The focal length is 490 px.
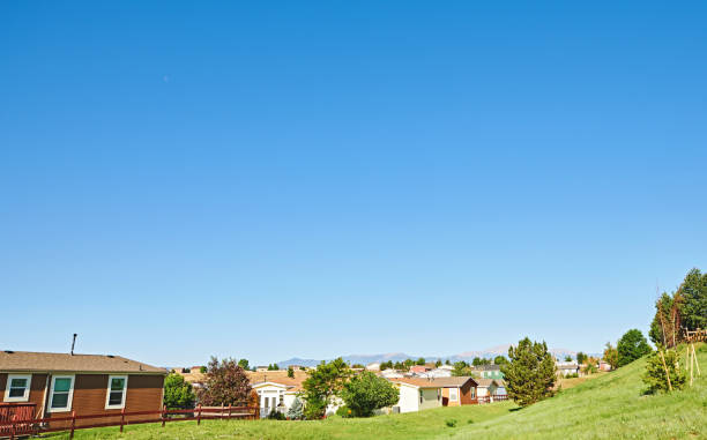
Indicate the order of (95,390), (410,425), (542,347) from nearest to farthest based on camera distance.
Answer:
(95,390) → (410,425) → (542,347)

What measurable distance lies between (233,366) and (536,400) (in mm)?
31310

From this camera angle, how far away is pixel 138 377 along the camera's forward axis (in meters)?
35.0

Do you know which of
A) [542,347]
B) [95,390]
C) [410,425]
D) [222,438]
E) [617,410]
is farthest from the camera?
[542,347]

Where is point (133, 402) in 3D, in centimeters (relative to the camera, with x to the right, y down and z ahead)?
(-1553, 1288, 3428)

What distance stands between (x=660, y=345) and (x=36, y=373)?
35161 mm

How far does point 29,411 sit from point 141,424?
6790 mm

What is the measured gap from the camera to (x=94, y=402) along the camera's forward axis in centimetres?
3212

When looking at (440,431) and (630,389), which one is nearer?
(630,389)

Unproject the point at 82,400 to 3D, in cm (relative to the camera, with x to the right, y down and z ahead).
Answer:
(-1758, 1169, 3152)

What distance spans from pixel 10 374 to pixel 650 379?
35.9 metres

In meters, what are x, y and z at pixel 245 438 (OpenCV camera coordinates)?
(-5.98, 12.09, 26.91)

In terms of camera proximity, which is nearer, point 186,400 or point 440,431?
point 440,431

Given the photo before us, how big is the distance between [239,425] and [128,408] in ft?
30.4

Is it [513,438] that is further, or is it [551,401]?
[551,401]

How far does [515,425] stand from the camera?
82.1 ft

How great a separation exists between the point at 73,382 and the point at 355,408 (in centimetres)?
2940

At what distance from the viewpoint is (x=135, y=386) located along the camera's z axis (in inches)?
1364

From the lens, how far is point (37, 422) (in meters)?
24.3

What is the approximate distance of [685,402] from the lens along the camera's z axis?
1908 centimetres

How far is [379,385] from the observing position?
52781mm

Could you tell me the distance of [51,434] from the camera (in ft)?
84.9

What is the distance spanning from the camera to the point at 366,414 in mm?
52000
